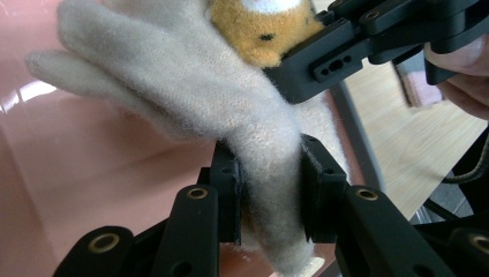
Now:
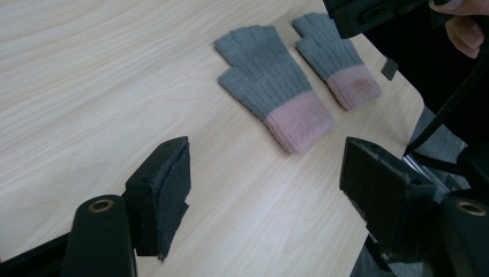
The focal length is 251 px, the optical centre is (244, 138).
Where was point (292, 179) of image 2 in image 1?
[408, 123]
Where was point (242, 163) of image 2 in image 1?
[386, 97]
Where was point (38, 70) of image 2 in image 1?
out of view
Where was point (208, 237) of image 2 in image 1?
[364, 127]
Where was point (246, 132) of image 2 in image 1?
[390, 79]
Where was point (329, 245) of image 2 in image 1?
[419, 173]
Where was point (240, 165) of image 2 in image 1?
[384, 97]
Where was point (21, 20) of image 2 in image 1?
out of view
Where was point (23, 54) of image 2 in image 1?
out of view
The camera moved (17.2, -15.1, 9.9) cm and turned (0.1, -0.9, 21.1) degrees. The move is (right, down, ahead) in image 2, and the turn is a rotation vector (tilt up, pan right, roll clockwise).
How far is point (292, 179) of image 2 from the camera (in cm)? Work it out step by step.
Match in image 1: (408, 123)
Lens distortion: small
Without the rotation = (408, 123) rotated by (-0.1, 0.9, -21.1) degrees = (397, 64)
Shift in y = 64 - 179 = -115 px
Pixels from centre = 64 - 138 = -74 px
Depth = (focal length · move down - pixels from centre · move ahead) / shift = (251 · (-15.1) - (-74) · 9.9) / (-115) = (-3790.1 - (-732.6)) / (-115) = -3057.5 / (-115) = 26.6 cm
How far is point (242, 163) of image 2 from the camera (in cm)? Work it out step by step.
Match in image 1: (386, 97)
Lens distortion: small
Without the rotation = (386, 97) rotated by (-0.1, 0.9, -21.1) degrees = (367, 48)
Shift in x = 367 - 242 = 125 px
Pixels from centre = 367 - 244 = 123 px
Depth = (focal length · move right - pixels from centre · move ahead) / shift = (251 · 17.2 - 123 · 9.9) / 125 = (4317.2 - 1217.7) / 125 = 3099.5 / 125 = 24.8 cm
